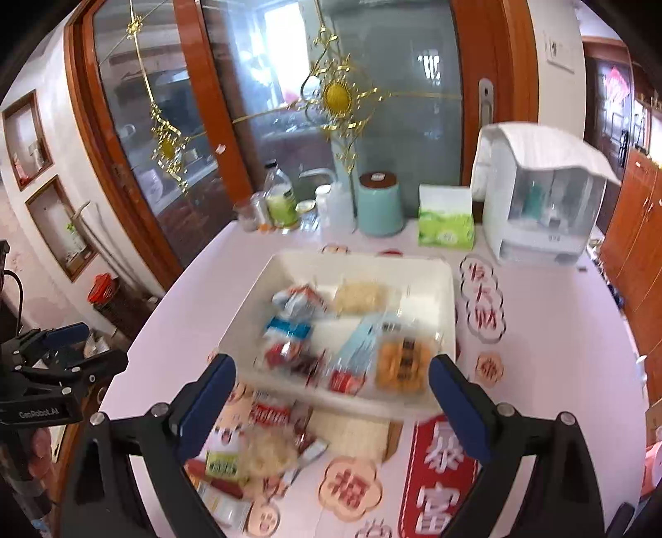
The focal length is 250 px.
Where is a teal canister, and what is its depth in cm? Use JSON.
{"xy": [377, 197], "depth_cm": 52.1}
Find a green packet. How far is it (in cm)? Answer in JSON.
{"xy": [437, 230], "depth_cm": 50.4}
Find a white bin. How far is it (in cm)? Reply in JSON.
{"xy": [421, 282], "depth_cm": 41.7}
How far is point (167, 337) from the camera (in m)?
0.473
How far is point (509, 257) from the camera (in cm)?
43.8
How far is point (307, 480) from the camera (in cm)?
25.7
